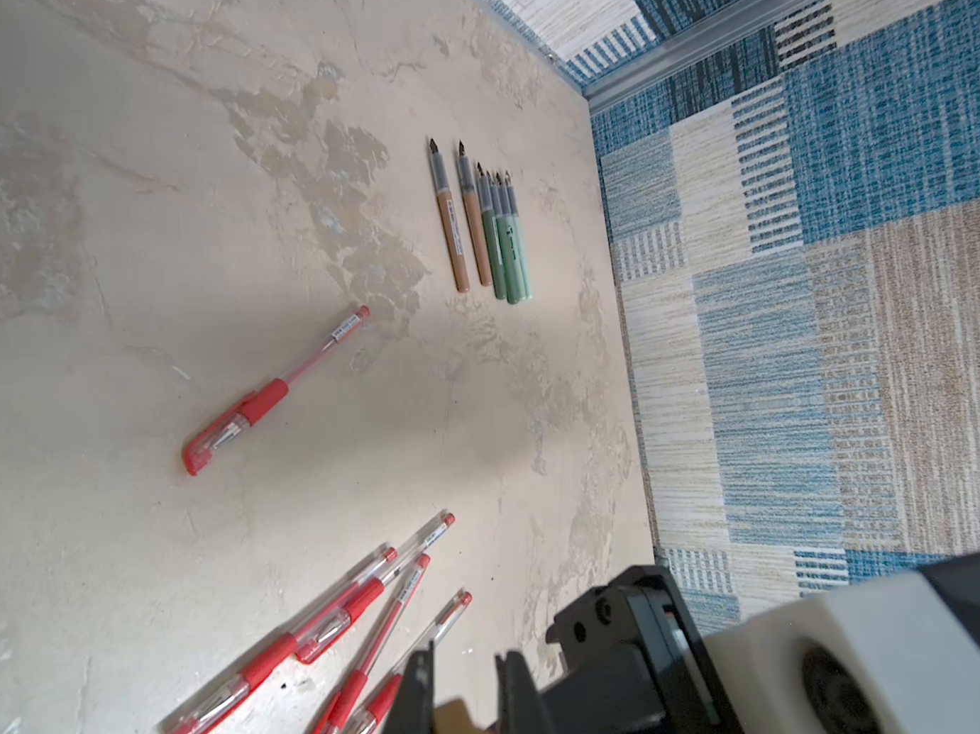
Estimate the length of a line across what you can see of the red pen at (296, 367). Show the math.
Real span ≈ 14.8 cm
Opposite edges: (184, 465), (367, 307)
Apparent span = √((367 − 184)² + (465 − 307)²) = 242 px
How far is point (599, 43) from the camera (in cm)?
66.4
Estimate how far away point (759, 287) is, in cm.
68.7
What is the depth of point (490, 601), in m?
0.419
